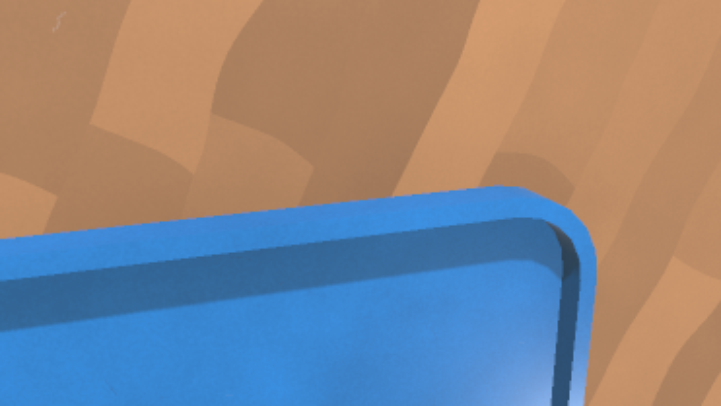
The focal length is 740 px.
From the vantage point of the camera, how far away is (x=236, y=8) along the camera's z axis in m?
0.141

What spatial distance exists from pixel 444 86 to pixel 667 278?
8.5cm

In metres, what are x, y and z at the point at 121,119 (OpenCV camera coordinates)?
(-0.045, -0.015, 0.140)

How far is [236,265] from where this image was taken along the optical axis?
5.95 inches

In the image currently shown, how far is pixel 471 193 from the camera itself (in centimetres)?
16.3

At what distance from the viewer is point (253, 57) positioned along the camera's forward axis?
0.144 meters

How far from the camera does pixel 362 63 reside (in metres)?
0.151

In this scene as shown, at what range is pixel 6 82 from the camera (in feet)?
0.433

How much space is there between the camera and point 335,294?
0.160m

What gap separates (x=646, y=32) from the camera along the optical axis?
17.1 centimetres

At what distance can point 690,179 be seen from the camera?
0.187 meters

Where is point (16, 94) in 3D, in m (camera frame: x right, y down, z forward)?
(-0.061, -0.019, 0.133)

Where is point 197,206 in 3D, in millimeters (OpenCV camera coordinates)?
(-33, 1, 148)
